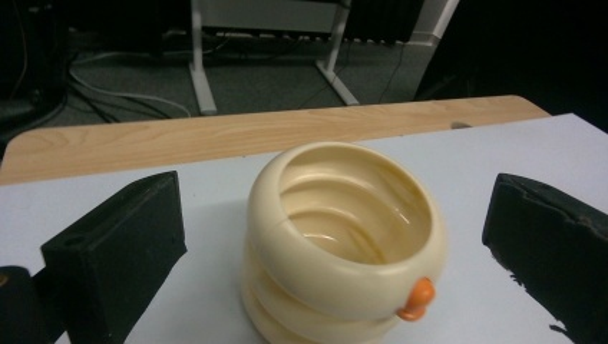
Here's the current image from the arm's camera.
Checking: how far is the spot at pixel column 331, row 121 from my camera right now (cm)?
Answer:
42.0 cm.
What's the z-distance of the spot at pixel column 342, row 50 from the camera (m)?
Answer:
2.144 m.
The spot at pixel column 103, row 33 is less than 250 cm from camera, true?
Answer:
Yes.
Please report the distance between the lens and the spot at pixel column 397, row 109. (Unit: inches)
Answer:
18.8 in.
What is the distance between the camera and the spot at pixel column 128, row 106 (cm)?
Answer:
131.6 cm.
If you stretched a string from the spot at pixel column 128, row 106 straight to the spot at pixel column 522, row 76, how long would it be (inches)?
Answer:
62.8 in.
